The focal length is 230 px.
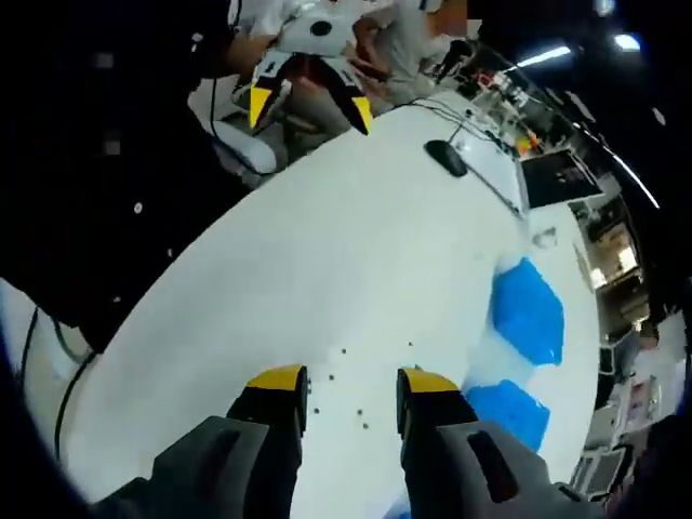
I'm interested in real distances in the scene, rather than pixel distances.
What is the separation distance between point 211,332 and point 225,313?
2.3 cm

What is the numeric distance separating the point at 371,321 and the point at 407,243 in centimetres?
11.1

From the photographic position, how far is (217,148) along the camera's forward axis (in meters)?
0.362

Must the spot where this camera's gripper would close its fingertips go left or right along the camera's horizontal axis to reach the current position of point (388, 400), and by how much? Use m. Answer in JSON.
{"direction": "right", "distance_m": 0.025}

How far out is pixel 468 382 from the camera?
0.223 m

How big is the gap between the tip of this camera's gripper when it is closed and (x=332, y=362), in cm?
7.7

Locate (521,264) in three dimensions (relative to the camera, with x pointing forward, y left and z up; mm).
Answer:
(283, -265, -3)

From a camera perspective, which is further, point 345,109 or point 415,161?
point 415,161

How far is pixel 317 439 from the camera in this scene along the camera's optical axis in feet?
0.508

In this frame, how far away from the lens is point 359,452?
6.22 inches

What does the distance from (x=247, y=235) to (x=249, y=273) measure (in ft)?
0.137

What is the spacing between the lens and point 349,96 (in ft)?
0.656

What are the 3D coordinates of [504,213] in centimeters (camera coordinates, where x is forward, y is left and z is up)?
(41.8, -34.1, 10.8)

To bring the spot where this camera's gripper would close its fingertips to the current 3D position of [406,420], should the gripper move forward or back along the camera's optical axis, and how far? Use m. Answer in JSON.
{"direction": "back", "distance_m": 0.054}

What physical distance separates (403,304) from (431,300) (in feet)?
0.132

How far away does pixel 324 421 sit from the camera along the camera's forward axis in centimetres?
16.5

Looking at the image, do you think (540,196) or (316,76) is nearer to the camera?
(316,76)

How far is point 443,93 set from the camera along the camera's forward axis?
76.2 centimetres

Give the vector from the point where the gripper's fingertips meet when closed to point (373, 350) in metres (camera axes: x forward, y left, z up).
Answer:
(0.079, -0.010, -0.030)

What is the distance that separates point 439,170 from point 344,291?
0.315 meters

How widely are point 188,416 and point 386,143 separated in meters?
0.471

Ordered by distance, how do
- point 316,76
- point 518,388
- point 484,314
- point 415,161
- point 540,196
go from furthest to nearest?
1. point 540,196
2. point 415,161
3. point 484,314
4. point 316,76
5. point 518,388

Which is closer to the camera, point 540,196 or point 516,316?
point 516,316

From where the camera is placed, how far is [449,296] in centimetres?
26.4

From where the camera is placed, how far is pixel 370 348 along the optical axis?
0.207 metres

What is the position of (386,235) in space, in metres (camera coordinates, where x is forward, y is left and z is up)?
(0.272, -0.043, 0.033)

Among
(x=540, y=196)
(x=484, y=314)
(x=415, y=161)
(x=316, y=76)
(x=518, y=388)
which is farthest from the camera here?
(x=540, y=196)
